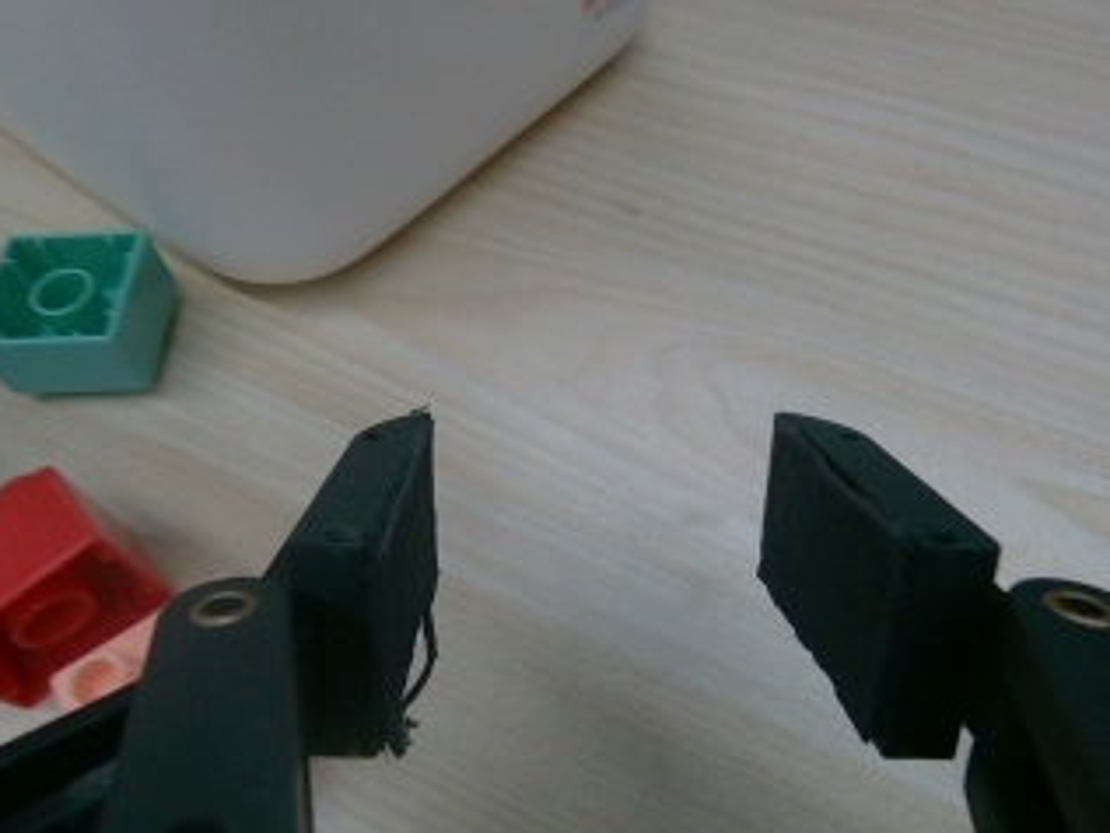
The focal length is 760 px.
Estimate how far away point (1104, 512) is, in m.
0.16
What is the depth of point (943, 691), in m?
0.07
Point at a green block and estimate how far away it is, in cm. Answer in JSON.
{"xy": [71, 313], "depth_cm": 16.1}
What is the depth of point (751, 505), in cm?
15.8
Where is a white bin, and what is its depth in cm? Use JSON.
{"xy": [229, 106], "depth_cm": 13.6}
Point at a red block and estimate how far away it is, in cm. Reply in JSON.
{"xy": [19, 586], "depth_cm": 11.8}
